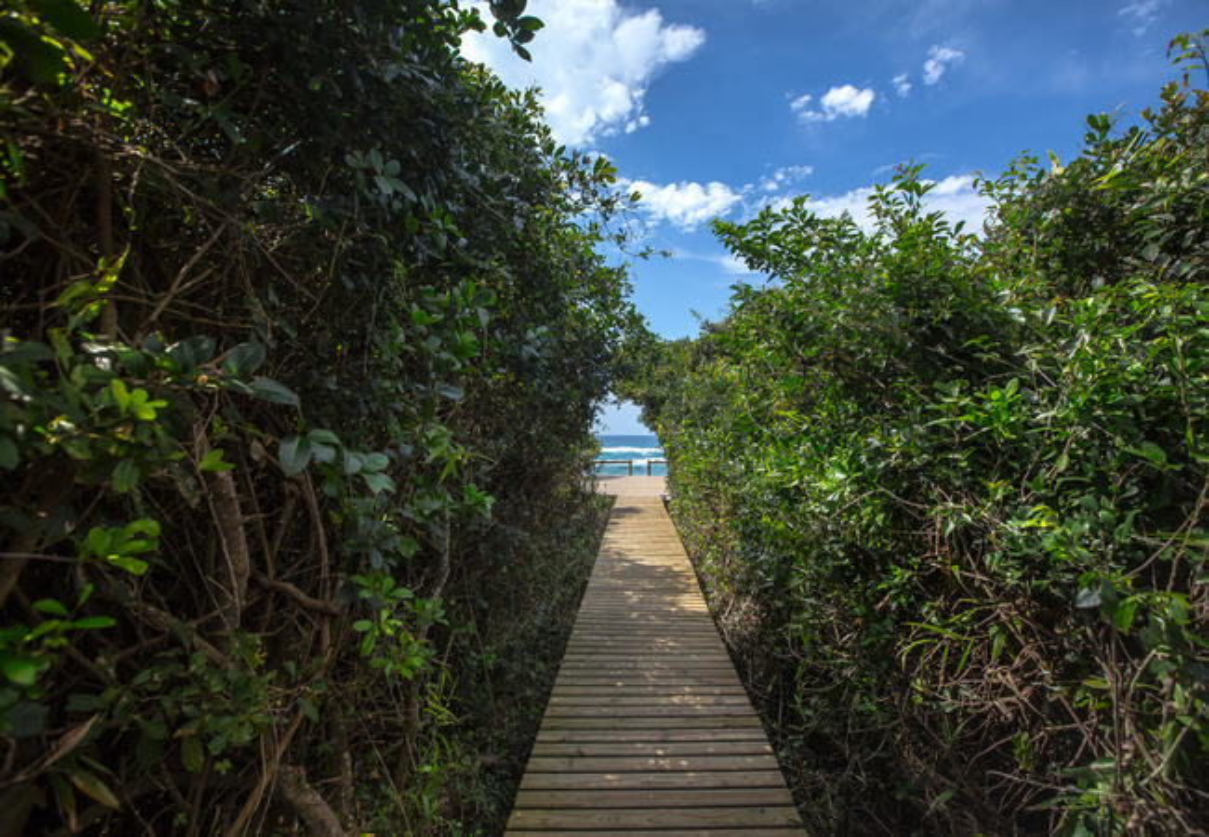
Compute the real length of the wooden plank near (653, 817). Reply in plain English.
Roughly 1.20 m at its longest.
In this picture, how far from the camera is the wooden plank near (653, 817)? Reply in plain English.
Depth: 2.33 m.
